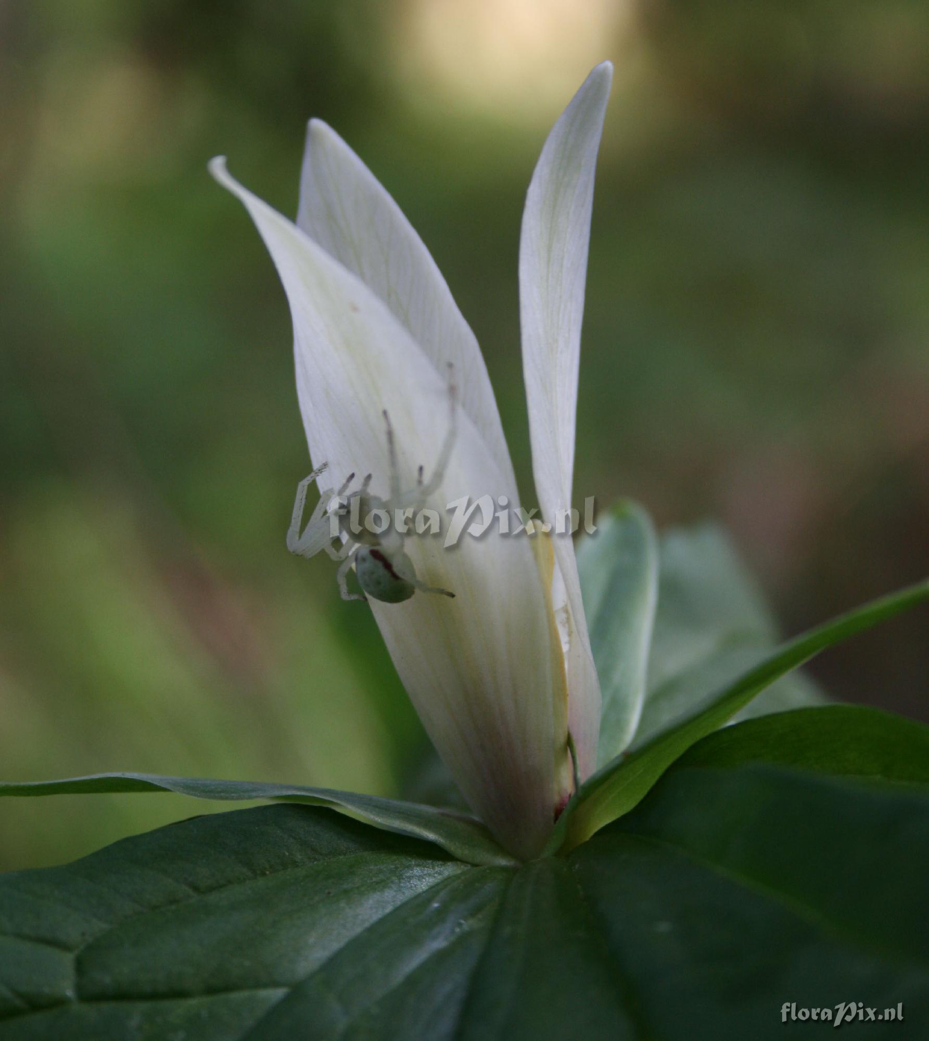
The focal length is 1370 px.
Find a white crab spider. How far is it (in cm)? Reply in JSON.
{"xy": [367, 543], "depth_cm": 10.1}
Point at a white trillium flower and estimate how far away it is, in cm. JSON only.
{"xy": [398, 362], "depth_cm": 9.0}
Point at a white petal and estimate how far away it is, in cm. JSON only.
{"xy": [561, 358], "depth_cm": 9.7}
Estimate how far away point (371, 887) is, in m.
0.090
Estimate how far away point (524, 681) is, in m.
0.096
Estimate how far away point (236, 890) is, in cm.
8.8
